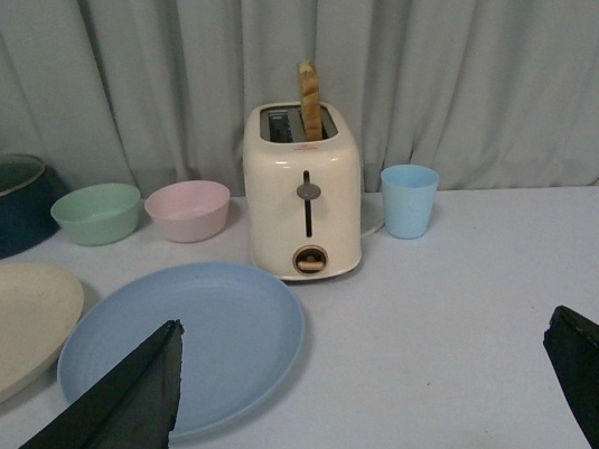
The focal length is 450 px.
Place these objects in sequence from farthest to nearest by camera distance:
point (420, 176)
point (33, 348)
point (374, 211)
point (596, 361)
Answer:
point (374, 211) > point (420, 176) > point (33, 348) > point (596, 361)

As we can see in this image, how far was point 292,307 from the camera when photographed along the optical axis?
0.466 meters

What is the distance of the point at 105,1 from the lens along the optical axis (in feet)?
1.847

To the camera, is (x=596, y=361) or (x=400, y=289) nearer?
(x=596, y=361)

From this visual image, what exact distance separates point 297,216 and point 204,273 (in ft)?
0.459

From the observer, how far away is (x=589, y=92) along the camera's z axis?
2.055 ft

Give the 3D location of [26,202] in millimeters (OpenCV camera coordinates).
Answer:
(-363, -30, 597)

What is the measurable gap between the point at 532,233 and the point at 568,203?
124 millimetres

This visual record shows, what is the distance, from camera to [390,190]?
1.917 feet

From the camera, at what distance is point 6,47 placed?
1.938 feet

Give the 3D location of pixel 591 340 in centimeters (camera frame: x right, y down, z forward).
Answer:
(5.6, 2.2, 8.3)

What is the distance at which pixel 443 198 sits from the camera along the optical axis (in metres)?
0.704

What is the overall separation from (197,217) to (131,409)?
535 millimetres

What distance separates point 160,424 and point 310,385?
1.111 feet

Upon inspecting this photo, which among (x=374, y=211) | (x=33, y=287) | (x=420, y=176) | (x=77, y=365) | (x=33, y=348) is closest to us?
(x=77, y=365)

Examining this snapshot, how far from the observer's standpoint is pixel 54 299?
20.19 inches

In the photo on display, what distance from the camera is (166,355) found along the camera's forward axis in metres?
0.090

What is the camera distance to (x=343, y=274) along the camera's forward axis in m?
0.549

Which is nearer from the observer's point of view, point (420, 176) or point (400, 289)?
point (400, 289)

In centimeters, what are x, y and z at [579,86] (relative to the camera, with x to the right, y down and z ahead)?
(39.7, -19.6, 61.7)

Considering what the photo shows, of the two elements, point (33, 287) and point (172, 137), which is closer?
point (33, 287)

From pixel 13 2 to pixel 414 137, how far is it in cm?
54.9

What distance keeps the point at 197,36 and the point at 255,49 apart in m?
0.076
